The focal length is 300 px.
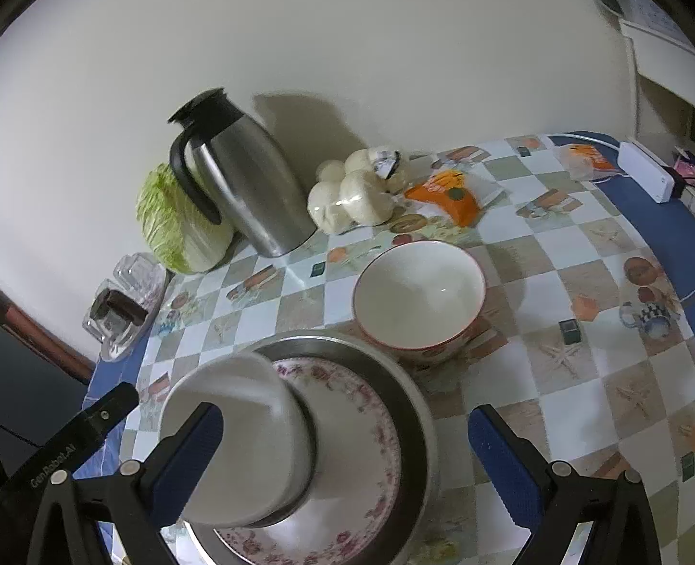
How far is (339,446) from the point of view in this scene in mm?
210

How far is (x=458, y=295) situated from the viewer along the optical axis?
27.6cm

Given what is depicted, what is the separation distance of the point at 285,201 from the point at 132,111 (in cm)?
37.3

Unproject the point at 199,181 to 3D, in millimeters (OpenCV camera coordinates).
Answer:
(-221, -158, 390)

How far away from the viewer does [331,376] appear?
0.763ft

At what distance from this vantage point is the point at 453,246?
252 millimetres

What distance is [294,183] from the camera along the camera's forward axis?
1.375 ft

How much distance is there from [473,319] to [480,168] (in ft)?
1.055

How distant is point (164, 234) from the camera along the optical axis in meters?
0.414

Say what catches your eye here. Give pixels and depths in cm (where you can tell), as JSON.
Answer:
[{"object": "steel basin", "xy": [417, 403], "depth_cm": 18.5}, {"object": "floral plate", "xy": [372, 465], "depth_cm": 18.9}, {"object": "white bowl", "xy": [246, 431]}, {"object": "red-rimmed bowl", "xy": [420, 292], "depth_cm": 30.2}, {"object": "orange packet", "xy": [453, 196], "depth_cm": 33.6}]

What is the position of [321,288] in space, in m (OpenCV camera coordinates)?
(-0.033, 0.007, 0.368)

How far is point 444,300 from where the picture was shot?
28.7cm

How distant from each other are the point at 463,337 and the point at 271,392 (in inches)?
5.60

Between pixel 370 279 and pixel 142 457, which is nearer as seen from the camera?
pixel 370 279

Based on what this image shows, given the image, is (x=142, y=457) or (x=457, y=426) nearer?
(x=457, y=426)

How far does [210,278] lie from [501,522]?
0.549 meters

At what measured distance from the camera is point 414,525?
0.436ft

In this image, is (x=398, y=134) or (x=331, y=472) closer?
(x=331, y=472)
